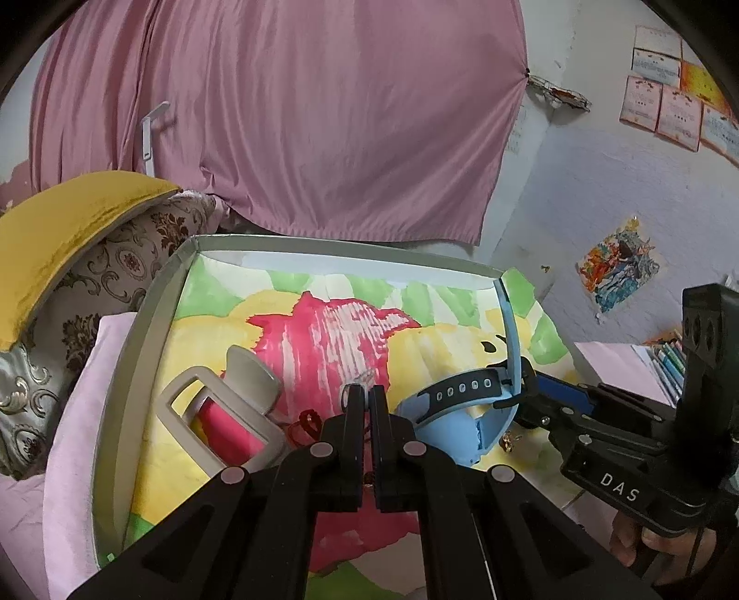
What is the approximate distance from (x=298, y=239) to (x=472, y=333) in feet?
0.595

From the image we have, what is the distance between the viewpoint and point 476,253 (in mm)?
1437

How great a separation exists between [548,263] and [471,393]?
1287mm

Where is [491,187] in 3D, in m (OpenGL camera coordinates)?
(0.604, 0.643, -1.153)

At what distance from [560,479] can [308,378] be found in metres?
0.186

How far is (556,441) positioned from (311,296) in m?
0.203

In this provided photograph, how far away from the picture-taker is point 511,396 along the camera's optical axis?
10.6 centimetres

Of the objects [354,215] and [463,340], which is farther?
[354,215]

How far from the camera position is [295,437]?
0.443 feet

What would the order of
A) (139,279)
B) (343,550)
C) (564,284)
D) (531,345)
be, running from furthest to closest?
(564,284)
(139,279)
(531,345)
(343,550)

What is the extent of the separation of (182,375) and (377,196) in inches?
46.20

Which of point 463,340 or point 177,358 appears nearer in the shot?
point 177,358

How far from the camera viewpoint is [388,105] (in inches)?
33.46

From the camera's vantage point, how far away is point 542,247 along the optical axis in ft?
3.676

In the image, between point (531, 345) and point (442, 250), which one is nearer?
point (531, 345)

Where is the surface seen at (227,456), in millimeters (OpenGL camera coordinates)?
(-67, -67, -117)

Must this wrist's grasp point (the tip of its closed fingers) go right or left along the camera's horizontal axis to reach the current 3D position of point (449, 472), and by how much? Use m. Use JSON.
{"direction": "right", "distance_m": 0.023}

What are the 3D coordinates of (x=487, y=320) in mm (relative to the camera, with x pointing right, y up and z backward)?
(128, 2, -280)

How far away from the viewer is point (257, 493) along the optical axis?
0.208ft

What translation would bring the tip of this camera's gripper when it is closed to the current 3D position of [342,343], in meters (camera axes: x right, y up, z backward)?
(-0.016, 0.019, -0.067)

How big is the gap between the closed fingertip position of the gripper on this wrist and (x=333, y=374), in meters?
0.050

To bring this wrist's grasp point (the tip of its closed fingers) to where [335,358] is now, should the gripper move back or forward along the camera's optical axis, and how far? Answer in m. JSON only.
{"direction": "forward", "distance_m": 0.056}

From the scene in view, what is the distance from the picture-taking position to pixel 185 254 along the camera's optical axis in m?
0.192

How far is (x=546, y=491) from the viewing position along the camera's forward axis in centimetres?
12.9

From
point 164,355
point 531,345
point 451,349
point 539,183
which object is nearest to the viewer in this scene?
point 164,355

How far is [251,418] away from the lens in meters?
0.107

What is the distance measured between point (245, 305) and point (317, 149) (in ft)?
3.315
